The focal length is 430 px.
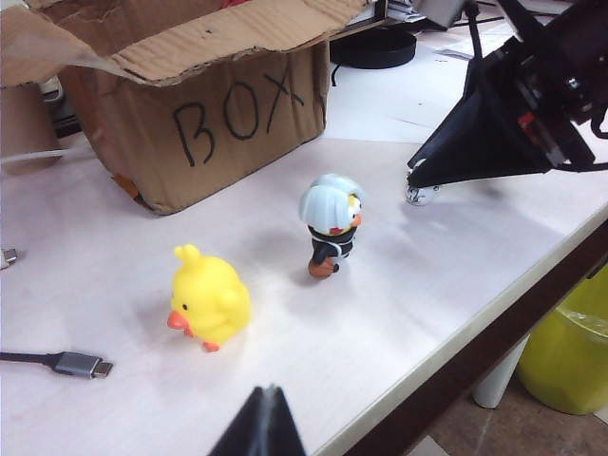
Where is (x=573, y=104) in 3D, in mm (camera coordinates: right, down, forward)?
(146, -69, 242)

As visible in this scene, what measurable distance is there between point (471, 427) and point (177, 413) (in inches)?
33.02

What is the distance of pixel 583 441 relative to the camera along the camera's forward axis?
2.785ft

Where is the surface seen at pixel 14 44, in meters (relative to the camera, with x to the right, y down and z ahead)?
(-0.174, -0.108, 0.252)

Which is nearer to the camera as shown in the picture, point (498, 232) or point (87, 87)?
point (87, 87)

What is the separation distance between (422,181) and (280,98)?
14.2 centimetres

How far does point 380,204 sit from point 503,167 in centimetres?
9.2

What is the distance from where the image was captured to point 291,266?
0.284 m

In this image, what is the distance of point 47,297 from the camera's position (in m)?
0.277

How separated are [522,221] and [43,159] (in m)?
0.409

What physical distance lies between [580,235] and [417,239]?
112mm

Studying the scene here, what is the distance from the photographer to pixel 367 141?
15.88 inches

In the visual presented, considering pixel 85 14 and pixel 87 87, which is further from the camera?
pixel 85 14

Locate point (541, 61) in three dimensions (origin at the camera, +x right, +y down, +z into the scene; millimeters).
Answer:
(125, -92, 237)

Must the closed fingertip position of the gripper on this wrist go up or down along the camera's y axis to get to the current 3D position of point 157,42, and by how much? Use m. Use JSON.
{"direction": "up", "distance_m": 0.143}

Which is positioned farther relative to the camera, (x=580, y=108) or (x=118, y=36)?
(x=118, y=36)

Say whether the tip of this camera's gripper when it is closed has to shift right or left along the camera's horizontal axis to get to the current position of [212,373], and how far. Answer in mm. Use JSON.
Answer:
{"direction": "left", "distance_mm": 43}

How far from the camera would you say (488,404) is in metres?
0.888

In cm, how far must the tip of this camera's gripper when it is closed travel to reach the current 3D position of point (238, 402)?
13.1

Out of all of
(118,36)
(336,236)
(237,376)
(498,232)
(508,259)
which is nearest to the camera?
(237,376)

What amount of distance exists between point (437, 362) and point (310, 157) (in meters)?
0.218

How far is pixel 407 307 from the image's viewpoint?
0.251m

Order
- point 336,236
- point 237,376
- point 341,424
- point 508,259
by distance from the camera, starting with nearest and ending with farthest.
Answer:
point 341,424 → point 237,376 → point 336,236 → point 508,259

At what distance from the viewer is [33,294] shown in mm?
280

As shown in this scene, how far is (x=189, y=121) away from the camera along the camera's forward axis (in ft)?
1.019

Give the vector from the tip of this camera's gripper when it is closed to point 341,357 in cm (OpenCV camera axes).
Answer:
(2.5, 3.0, 13.4)

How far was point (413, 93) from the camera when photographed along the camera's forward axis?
1.559 ft
